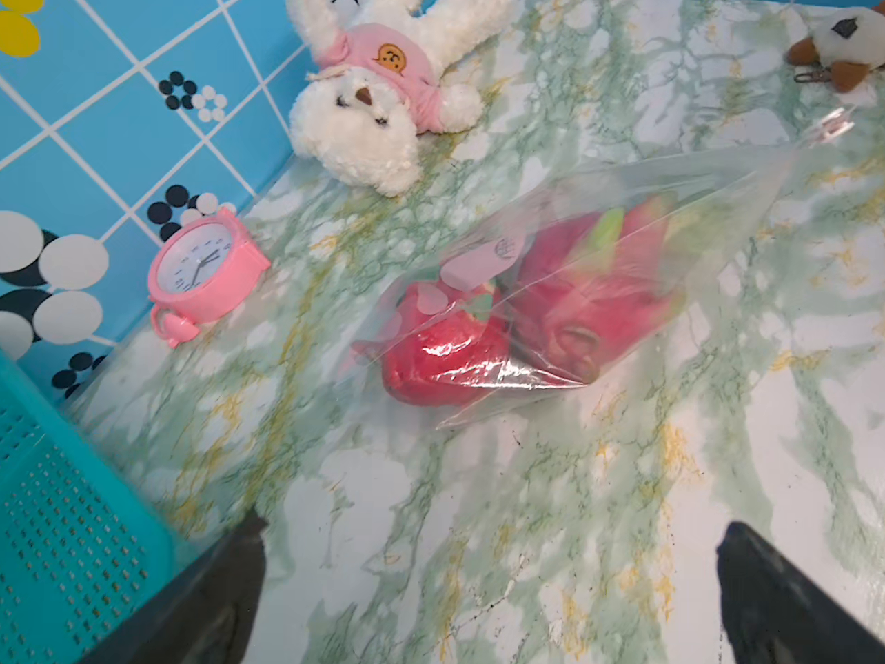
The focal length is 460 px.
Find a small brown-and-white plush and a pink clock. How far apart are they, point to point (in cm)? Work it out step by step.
Small brown-and-white plush: pixel (852, 43), depth ~ 43.8 cm
Pink clock: pixel (209, 267), depth ~ 48.8 cm
Offset in the image plane ~ 66.9 cm
Depth offset = 48.8 - 43.8 = 5.0 cm
Straight-line distance = sqrt(offset in the image plane**2 + depth offset**2) = sqrt(66.9**2 + 5.0**2) = 67.1 cm
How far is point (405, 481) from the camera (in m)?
0.354
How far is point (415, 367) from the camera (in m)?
0.305
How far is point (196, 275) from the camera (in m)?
0.487
